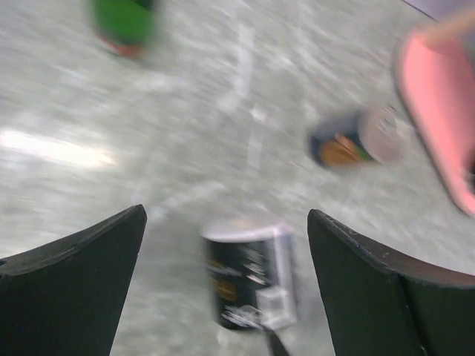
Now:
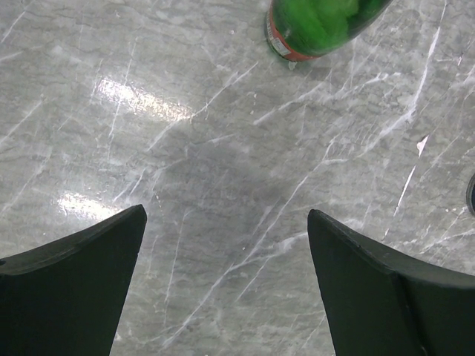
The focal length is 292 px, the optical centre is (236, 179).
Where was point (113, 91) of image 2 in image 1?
out of view
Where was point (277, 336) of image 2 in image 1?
[167, 302]
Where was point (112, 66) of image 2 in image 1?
out of view
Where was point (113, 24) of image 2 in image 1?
out of view
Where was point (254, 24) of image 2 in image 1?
[83, 31]
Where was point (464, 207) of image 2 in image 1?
[307, 158]
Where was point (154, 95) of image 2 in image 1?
out of view
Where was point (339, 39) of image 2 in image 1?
[133, 27]
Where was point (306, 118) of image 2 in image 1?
[147, 102]
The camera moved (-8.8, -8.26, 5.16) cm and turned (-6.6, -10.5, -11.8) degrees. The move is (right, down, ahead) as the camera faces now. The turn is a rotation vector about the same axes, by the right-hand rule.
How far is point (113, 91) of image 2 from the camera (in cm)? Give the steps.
Same point in image 1: out of view, so can't triangulate
Depth: about 25.1 cm
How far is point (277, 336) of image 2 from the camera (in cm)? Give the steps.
Same point in image 1: (167, 302)
Lens distortion: small
Corrected for the turn = (167, 302) rotated by (6.6, 10.5, 11.8) degrees = (204, 251)
Disparity in y = 251 - 336 = -85 px
Pixels from centre = 251 - 179 = 72 px
Depth = (focal length * move down - pixels from centre * move ahead) / disparity = (292 * (-8.26) - 72 * 5.16) / (-85) = (-2411.92 - 371.52) / (-85) = -2783.44 / (-85) = 32.7 cm
